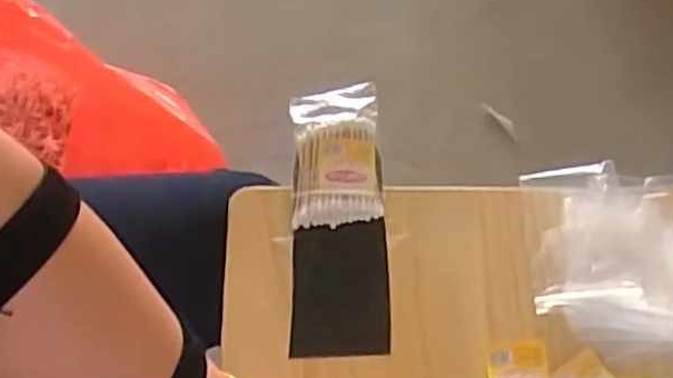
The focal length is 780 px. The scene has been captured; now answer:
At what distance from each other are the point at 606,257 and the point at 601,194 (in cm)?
4.6

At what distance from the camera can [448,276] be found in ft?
1.68

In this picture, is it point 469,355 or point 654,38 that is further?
point 654,38

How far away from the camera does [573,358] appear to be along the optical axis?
0.49m

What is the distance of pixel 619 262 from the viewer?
51.2cm

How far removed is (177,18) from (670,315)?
3.670 feet

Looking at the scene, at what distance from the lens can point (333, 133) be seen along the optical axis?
21.60 inches

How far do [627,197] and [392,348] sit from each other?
0.638 ft

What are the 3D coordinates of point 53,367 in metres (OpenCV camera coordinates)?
(-0.113, 0.071, 0.314)

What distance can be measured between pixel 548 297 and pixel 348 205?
14.4 cm

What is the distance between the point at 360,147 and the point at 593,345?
0.656ft

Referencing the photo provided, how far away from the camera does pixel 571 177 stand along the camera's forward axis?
1.771ft

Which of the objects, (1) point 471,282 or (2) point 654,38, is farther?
(2) point 654,38

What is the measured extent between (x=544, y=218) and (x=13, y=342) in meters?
0.36

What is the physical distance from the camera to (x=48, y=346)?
30.6cm

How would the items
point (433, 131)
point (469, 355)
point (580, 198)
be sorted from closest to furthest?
point (469, 355) < point (580, 198) < point (433, 131)

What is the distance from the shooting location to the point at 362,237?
0.53m

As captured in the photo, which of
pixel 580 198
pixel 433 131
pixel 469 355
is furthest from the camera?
pixel 433 131

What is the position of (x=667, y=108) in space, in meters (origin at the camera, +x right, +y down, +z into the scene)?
(0.504, -0.123, 1.175)

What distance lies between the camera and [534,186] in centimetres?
54.9

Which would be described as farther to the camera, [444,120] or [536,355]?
[444,120]

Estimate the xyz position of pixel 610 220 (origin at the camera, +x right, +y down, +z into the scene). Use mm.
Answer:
(186, 21, 529)

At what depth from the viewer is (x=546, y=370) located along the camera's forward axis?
486mm
